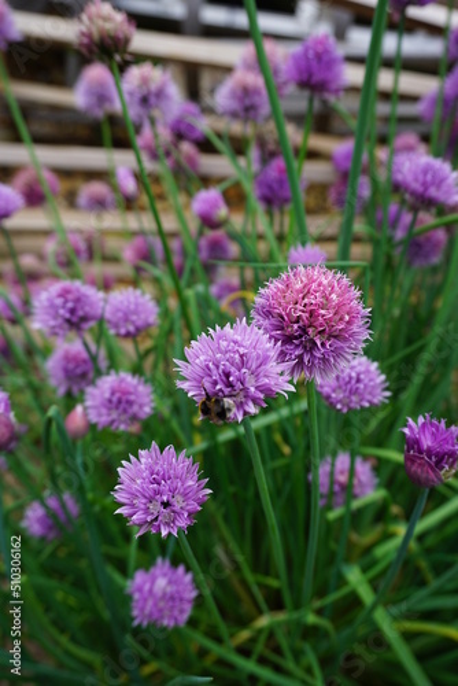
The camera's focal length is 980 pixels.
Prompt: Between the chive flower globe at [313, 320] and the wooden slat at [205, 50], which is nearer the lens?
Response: the chive flower globe

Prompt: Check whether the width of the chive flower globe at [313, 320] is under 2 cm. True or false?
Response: false

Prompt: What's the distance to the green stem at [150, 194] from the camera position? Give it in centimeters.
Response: 39.9 cm

